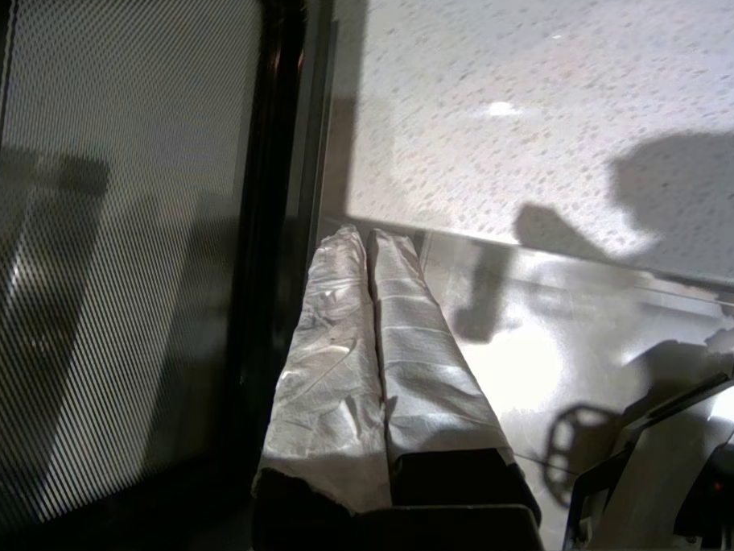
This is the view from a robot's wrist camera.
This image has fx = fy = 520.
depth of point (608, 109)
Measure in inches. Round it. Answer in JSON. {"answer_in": 12}
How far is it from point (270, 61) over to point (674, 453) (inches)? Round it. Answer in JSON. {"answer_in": 31}
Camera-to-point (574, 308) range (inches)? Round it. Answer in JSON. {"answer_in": 41}
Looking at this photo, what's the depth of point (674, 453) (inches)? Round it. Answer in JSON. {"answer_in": 31}
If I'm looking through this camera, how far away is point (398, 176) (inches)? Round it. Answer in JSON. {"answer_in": 14}
